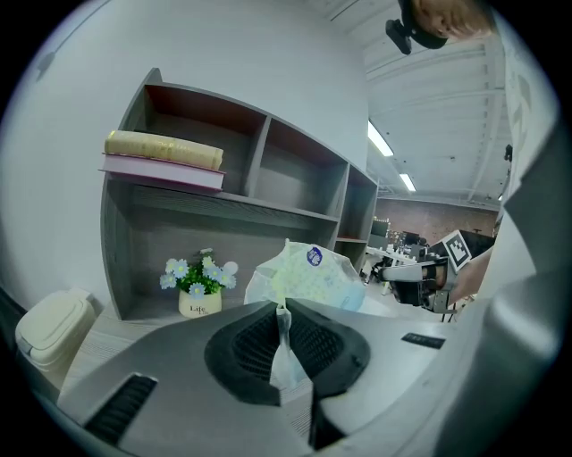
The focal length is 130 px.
between the spot at pixel (178, 145) and the spot at pixel (397, 189) which is further from camera
Answer:
The spot at pixel (397, 189).
From where the camera sits, does the spot at pixel (220, 147) lie nearer than the spot at pixel (190, 286)? Return a boolean.
Answer:
False
Which is more close to camera, the spot at pixel (353, 245) or the spot at pixel (167, 197)?
Answer:
The spot at pixel (167, 197).
is the spot at pixel (171, 303) further away than 9 inches from cam
Return a boolean.
Answer:
True
Any idea how far the spot at pixel (171, 303) is from the spot at pixel (178, 145) in inches?
Answer:
16.6 inches.
